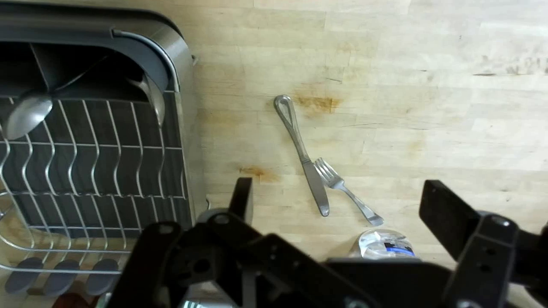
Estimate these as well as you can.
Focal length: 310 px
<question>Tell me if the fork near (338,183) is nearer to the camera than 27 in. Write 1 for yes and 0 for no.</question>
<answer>1</answer>
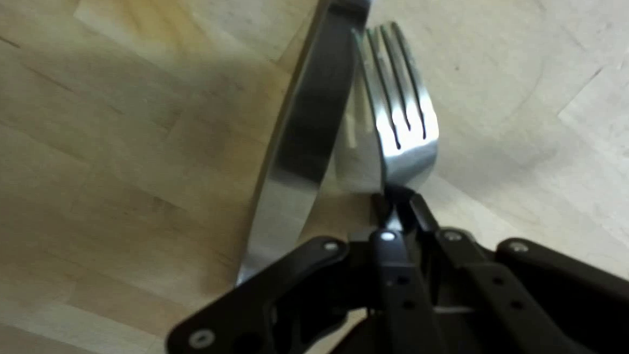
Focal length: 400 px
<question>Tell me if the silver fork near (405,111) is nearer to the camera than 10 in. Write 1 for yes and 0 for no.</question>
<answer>1</answer>
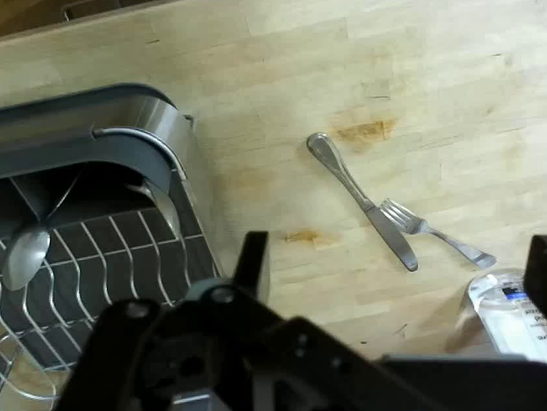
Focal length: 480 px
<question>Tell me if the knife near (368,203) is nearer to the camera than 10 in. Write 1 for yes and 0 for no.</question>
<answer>0</answer>
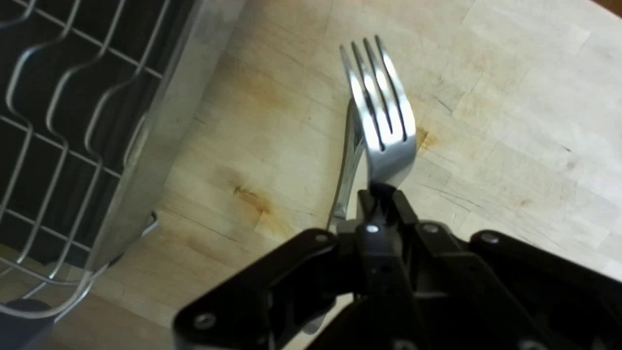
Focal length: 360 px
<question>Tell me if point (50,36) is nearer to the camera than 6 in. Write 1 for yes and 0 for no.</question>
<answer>0</answer>
